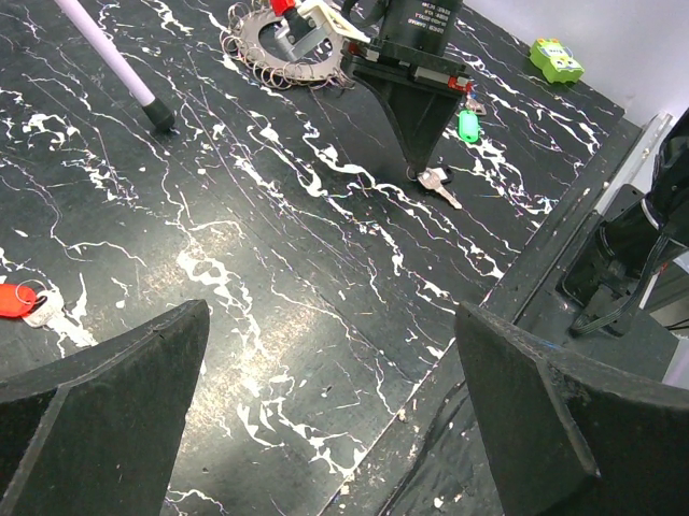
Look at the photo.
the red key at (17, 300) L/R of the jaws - left
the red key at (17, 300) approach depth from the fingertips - 7.8 cm
